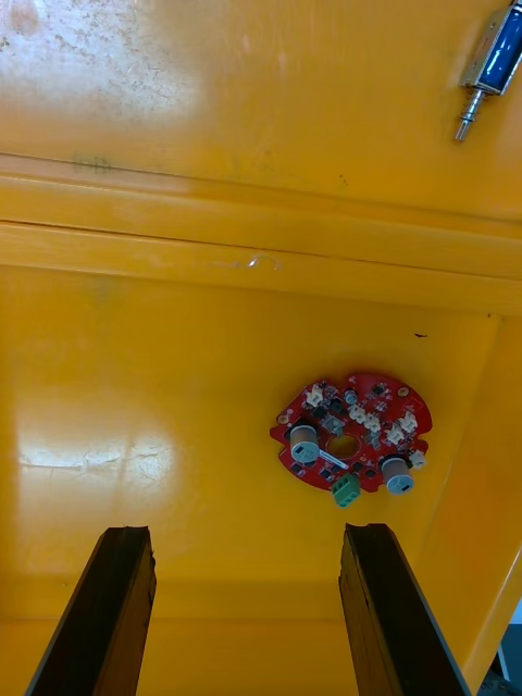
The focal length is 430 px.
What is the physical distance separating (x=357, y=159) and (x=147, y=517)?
247 mm

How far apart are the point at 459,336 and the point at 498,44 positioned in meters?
0.142

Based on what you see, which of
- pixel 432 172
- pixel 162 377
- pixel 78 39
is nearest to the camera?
pixel 78 39

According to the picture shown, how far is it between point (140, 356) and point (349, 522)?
0.183m

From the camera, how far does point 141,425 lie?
0.827 feet

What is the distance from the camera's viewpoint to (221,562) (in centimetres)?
29.9

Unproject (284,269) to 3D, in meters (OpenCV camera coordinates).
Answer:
(0.012, -0.025, 0.158)

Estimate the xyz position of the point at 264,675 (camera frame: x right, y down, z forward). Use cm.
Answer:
(1.0, 23.9, 29.8)

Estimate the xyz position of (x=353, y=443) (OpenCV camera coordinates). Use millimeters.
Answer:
(63, 64, 260)

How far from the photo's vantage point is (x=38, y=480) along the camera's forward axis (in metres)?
0.262

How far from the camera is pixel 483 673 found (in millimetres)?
262

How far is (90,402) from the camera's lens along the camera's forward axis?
0.244m

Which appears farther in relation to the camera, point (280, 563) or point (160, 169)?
point (280, 563)

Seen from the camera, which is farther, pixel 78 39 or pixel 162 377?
pixel 162 377

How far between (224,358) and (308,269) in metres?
0.096

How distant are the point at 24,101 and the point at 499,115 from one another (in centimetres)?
22.2

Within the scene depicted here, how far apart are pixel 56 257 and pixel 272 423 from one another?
156mm

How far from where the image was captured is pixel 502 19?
0.178 metres

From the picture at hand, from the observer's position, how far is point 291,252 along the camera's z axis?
0.156 metres

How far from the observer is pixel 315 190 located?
21.0cm

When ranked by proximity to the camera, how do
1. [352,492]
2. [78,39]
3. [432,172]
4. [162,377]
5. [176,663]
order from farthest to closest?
[176,663], [352,492], [162,377], [432,172], [78,39]

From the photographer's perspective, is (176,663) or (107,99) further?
(176,663)

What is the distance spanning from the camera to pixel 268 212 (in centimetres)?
15.0
